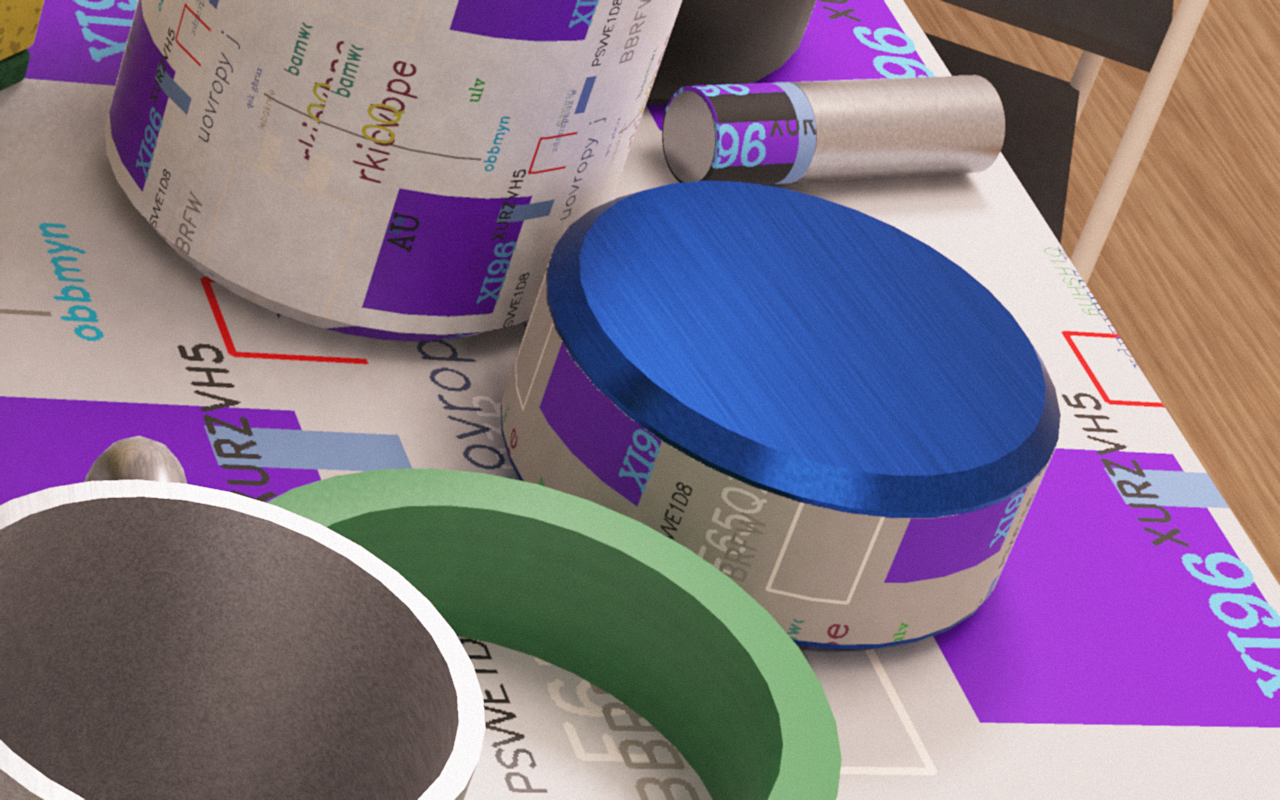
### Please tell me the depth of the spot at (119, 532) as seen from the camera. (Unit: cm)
49.3cm.

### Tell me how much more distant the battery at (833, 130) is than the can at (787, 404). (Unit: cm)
11.6cm.

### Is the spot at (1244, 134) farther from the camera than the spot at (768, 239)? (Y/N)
Y.

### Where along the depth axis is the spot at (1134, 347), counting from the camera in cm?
246.7cm.

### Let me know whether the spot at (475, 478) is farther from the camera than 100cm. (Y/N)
N.

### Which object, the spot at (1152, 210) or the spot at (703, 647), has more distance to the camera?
The spot at (1152, 210).

